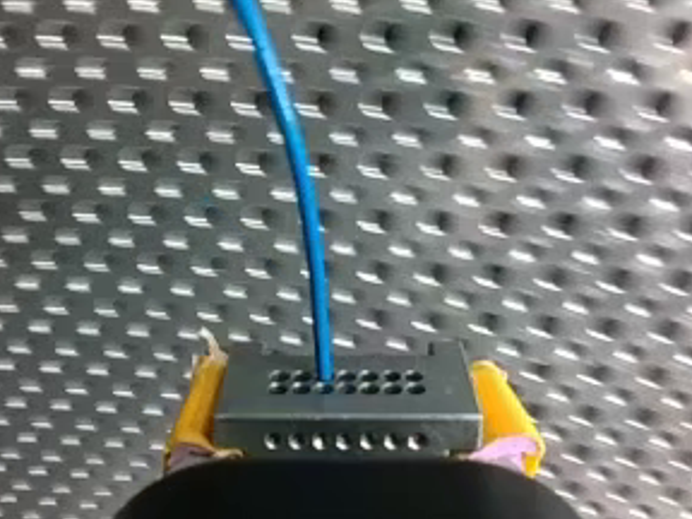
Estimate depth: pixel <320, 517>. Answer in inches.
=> 3.1in
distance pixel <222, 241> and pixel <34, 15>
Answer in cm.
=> 9.1cm
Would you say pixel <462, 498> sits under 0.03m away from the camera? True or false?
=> False
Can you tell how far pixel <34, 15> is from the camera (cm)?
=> 22.3cm
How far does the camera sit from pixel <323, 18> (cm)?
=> 21.4cm
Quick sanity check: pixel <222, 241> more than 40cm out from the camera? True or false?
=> False
